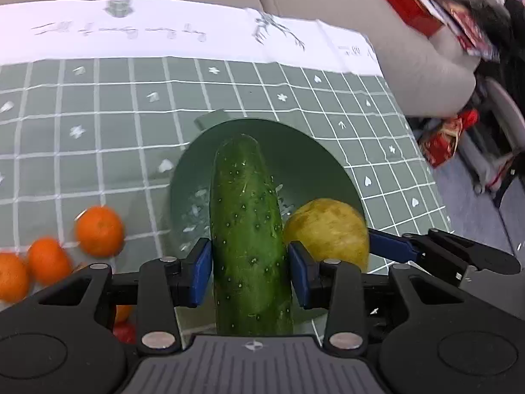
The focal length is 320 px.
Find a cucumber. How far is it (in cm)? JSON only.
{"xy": [252, 292], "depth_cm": 12.5}
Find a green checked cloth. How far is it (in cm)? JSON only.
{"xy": [15, 148], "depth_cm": 27.1}
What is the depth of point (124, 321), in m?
0.233
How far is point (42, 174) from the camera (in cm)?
27.4
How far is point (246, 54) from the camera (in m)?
0.480
